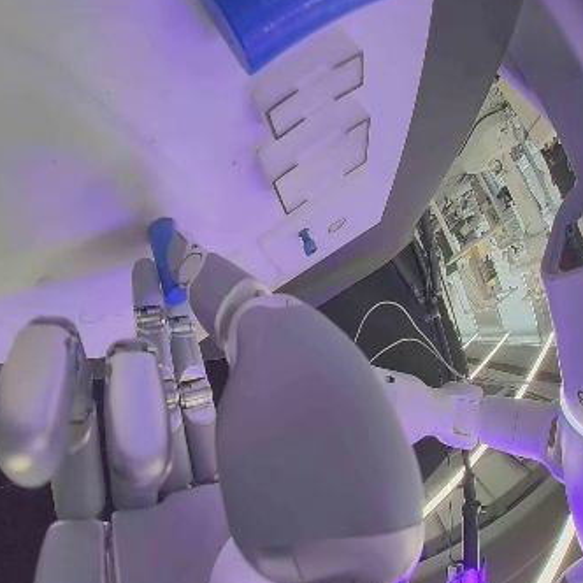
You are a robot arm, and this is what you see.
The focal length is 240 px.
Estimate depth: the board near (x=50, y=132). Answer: about 5.4 centimeters
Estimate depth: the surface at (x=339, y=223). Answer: about 27.9 centimeters
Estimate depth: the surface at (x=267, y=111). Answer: about 10.6 centimeters
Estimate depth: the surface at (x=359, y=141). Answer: about 14.5 centimeters
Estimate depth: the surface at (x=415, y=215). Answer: about 45.9 centimeters
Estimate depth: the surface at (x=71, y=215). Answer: about 8.5 centimeters
